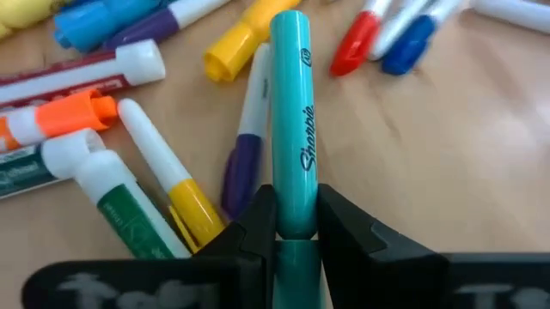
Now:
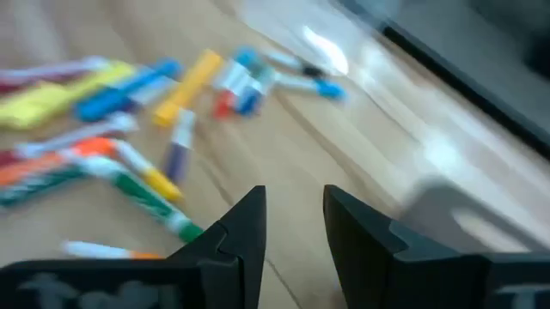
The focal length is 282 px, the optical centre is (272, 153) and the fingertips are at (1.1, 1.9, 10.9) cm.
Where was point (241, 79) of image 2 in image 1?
out of view
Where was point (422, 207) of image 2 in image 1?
out of view
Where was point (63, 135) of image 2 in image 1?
[18, 80]
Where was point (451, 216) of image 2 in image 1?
out of view
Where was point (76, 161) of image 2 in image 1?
[41, 146]
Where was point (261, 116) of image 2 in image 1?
[424, 72]
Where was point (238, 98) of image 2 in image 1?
[382, 29]
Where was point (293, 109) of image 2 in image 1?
[493, 58]
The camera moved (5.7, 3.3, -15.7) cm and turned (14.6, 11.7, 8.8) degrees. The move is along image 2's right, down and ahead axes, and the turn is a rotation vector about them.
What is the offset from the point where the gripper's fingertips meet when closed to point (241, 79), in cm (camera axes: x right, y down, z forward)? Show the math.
In image 1: out of view, so can't triangulate
Depth: about 33.9 cm
Right of the camera = (x - centre x) * depth / focal length = (241 - 272) * 33.9 / 282 = -3.7 cm
Down from the camera = (y - centre y) * depth / focal length = (79 - 153) * 33.9 / 282 = -8.9 cm
From the fingertips = (right, down, depth) - fingertips = (-3.7, -8.9, 33.9) - (1.1, 1.9, 10.9) = (-4.8, -10.8, 23.0) cm
Would closing now pinch that exact spot? no
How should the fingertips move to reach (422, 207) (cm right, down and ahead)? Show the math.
In image 1: out of view, so can't triangulate
Depth: about 21.7 cm
Right of the camera = (x - centre x) * depth / focal length = (422 - 272) * 21.7 / 282 = 11.5 cm
Down from the camera = (y - centre y) * depth / focal length = (207 - 153) * 21.7 / 282 = 4.2 cm
From the fingertips = (right, down, depth) - fingertips = (11.5, 4.2, 21.7) - (1.1, 1.9, 10.9) = (10.4, 2.3, 10.8) cm
Would closing now pinch that exact spot? no
